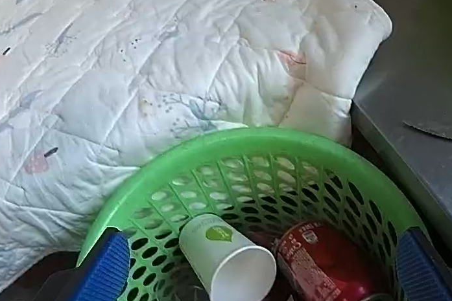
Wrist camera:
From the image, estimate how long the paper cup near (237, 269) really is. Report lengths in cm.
10.0 cm

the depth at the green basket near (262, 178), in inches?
14.7 in

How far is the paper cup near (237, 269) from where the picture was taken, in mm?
322 mm

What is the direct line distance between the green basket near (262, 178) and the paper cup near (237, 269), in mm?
90 mm

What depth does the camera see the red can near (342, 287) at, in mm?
289 mm

